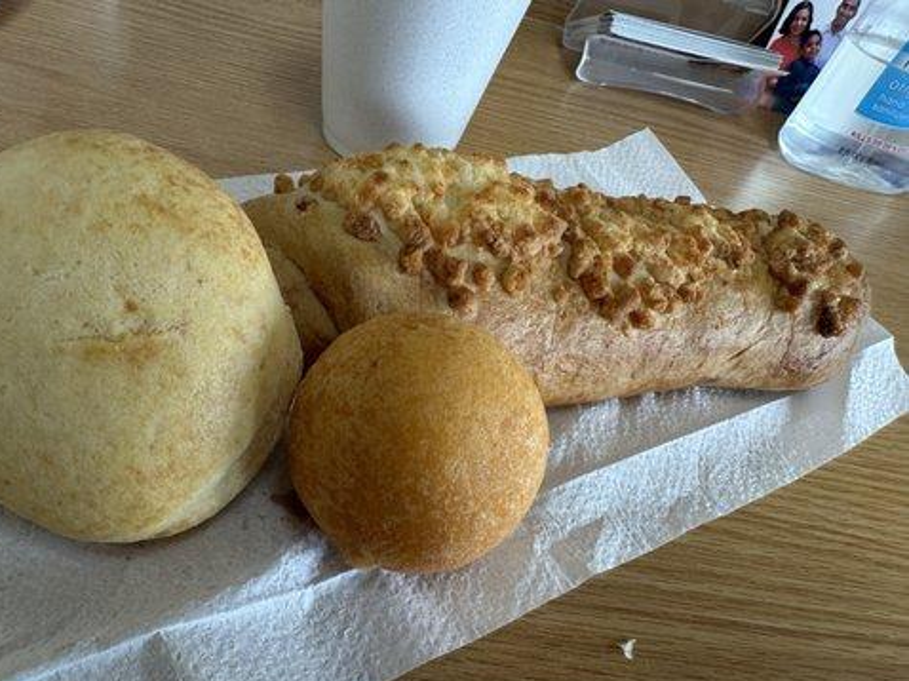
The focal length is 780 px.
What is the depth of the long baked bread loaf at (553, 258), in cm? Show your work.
Endpoints: (244, 211), (862, 321)
Real size ≈ 16.4 cm
Size in the image = √((862 − 244)² + (321 − 211)²) = 628 px
Distance = focal length × real size ÷ size in the image = 780 × 16.4 ÷ 628 = 20.4 cm
